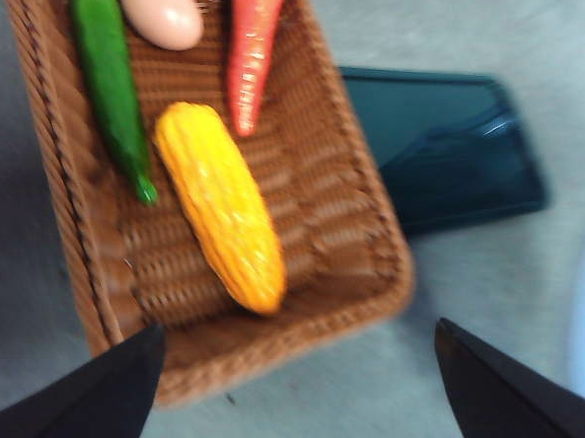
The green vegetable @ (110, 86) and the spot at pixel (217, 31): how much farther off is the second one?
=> 3.1 inches
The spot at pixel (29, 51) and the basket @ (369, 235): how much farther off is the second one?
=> 2.6 inches
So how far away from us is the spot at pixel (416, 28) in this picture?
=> 19.6 inches
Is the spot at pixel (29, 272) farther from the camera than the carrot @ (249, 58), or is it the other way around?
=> The carrot @ (249, 58)
